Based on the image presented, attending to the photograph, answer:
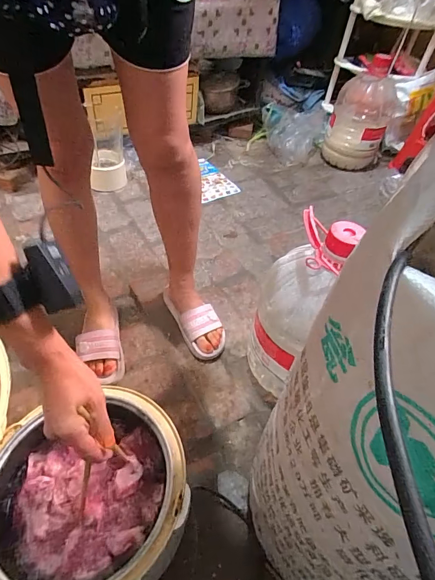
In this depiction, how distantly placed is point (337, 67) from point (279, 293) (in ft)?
4.62

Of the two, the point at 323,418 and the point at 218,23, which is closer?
the point at 323,418

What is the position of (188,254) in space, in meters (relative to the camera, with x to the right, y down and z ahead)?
(-0.064, -0.079, 0.783)

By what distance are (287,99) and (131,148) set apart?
78.1 cm

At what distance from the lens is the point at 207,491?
644mm

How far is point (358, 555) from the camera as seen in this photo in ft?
0.97

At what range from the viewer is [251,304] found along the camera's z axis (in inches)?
37.86

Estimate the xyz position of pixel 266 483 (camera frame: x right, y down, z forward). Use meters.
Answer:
(0.065, 0.257, 0.467)

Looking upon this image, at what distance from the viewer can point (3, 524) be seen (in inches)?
18.25

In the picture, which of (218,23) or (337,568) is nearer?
(337,568)

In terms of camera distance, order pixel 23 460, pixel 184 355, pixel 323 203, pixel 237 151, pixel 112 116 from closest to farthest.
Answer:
pixel 23 460
pixel 184 355
pixel 112 116
pixel 323 203
pixel 237 151

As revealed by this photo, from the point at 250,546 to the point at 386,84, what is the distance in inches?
62.41

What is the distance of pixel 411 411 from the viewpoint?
0.662 feet

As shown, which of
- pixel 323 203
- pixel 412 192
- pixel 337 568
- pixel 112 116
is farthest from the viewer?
pixel 323 203

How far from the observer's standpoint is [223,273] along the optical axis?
1035 millimetres

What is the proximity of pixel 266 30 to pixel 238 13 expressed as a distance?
0.474ft

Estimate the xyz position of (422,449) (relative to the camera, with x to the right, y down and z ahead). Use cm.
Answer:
(11.8, 9.1, 20.2)

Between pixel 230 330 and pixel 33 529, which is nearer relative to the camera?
pixel 33 529

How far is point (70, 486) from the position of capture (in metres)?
0.50

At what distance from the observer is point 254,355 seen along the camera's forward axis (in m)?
0.75

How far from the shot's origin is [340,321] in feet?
0.87

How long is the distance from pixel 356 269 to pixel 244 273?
78.4cm

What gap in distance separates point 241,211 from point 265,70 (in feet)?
2.27
